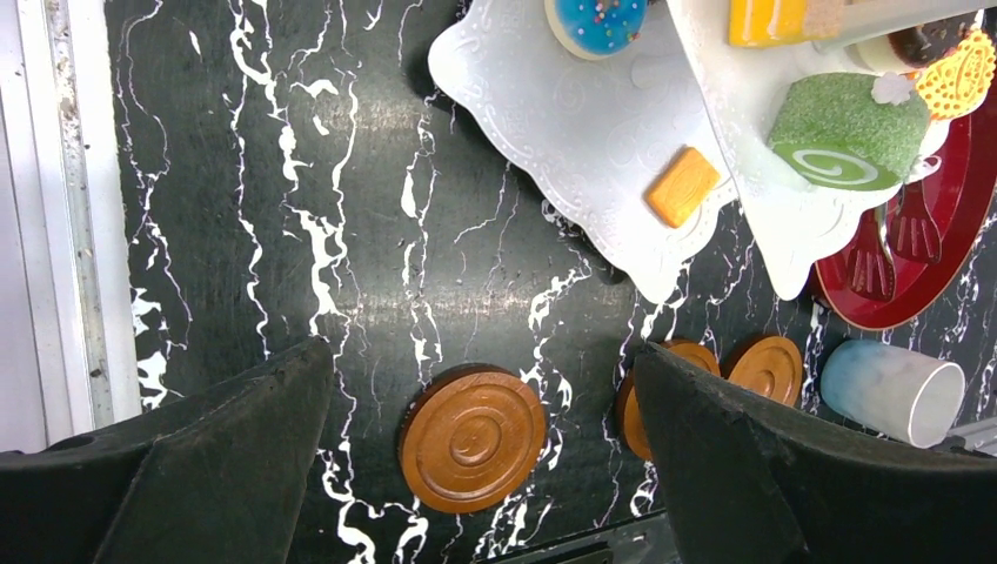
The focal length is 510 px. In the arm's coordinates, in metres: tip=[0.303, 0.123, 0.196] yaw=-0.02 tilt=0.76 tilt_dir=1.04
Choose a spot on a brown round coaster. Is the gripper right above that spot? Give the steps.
Brown round coaster: pixel (475, 425)
Spot straight below the gripper: (358, 252)
Offset right in the image ≈ 0.075 m
Offset up in the image ≈ -0.130 m
Image right, in the arm's axes = (cos(yaw), sin(yaw)) = (cos(-0.02), sin(-0.02)) = (1.000, -0.020)
Image up, in the arm's axes = (-sin(yaw), cos(yaw)) = (0.020, 1.000)
Move = offset right × image right + offset up × image up = 0.075 × (1.000, -0.020) + (-0.130) × (0.020, 1.000) = (0.072, -0.132) m
New position = tip + move = (0.303, 0.123) + (0.072, -0.132) = (0.375, -0.009) m
Distance to move = √(0.072² + (-0.132)²) = 0.150 m
Lined up (within 0.02 m)? 0.150 ≥ 0.02, so no
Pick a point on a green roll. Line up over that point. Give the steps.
Green roll: pixel (845, 138)
Spot straight below the gripper: (358, 252)
Offset right in the image ≈ 0.177 m
Offset up in the image ≈ 0.066 m
Image right, in the arm's axes = (cos(yaw), sin(yaw)) = (cos(-0.02), sin(-0.02)) = (1.000, -0.020)
Image up, in the arm's axes = (-sin(yaw), cos(yaw)) = (0.020, 1.000)
Move = offset right × image right + offset up × image up = 0.177 × (1.000, -0.020) + 0.066 × (0.020, 1.000) = (0.178, 0.062) m
New position = tip + move = (0.303, 0.123) + (0.178, 0.062) = (0.481, 0.185) m
Distance to move = √(0.178² + 0.062²) = 0.188 m
Lined up already (within 0.02 m)? 0.188 ≥ 0.02, so no
